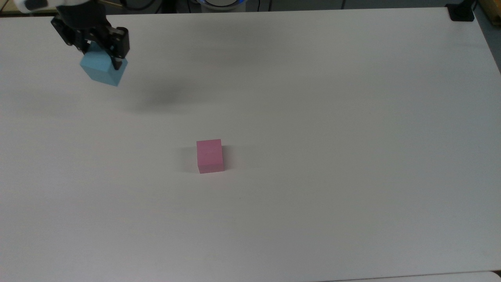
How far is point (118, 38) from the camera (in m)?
0.623
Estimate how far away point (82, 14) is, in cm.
56.8
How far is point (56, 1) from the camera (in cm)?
52.9
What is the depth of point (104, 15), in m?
0.605
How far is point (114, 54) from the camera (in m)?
0.668
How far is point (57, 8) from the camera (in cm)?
56.0
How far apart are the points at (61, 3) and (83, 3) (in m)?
0.036
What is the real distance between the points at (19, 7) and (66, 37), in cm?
14.4
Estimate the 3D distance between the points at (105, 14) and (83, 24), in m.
0.046
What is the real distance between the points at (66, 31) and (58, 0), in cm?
13.7
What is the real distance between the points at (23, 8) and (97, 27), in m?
0.117
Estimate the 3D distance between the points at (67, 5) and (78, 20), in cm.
2.6
